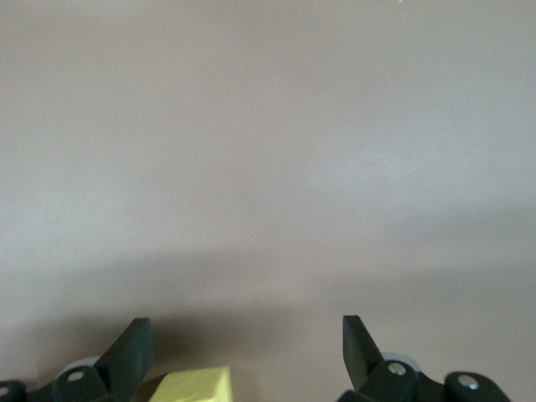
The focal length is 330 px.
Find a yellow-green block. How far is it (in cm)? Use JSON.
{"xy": [207, 384], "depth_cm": 28.4}
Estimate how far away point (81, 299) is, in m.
0.317
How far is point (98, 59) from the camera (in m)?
0.326
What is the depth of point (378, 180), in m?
0.312
